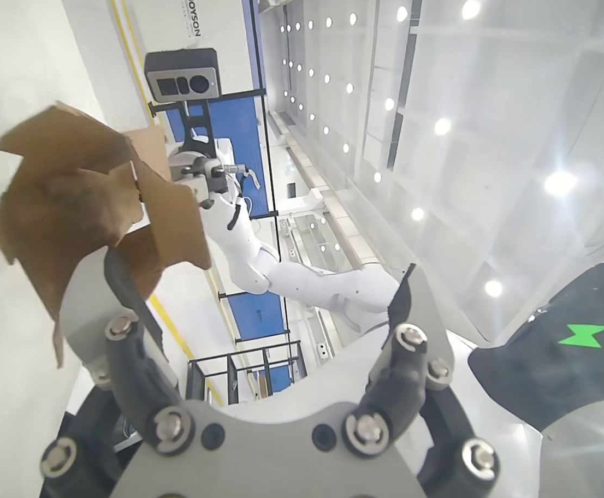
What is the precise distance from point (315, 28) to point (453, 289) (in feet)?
21.706

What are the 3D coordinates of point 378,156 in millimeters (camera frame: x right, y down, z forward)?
(1625, -1969, 5757)

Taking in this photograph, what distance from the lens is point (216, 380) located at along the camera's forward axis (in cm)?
282.6

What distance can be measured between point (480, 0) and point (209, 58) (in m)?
5.050

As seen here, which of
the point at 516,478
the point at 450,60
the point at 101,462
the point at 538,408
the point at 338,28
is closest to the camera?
the point at 101,462

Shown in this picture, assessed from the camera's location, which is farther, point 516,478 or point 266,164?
point 266,164

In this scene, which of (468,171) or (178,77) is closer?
(178,77)

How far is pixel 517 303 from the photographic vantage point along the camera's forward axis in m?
3.973

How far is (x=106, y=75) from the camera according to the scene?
5.375ft

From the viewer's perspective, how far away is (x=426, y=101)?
14.916 feet

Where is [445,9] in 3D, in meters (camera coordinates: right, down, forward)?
(2.115, -3.498, 3.803)

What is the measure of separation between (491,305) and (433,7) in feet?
15.283

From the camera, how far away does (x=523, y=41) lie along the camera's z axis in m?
3.147

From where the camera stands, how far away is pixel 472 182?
4.220 meters

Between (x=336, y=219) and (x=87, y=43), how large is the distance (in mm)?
5669

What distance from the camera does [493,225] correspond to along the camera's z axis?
4084 millimetres

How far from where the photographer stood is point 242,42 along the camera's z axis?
229.6 centimetres
